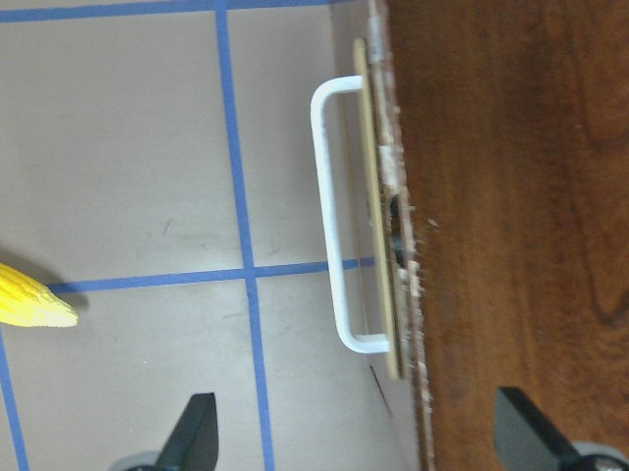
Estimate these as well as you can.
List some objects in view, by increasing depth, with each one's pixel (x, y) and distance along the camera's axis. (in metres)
- brown wooden door: [514, 118]; 0.222 m
- yellow banana: [25, 301]; 0.375 m

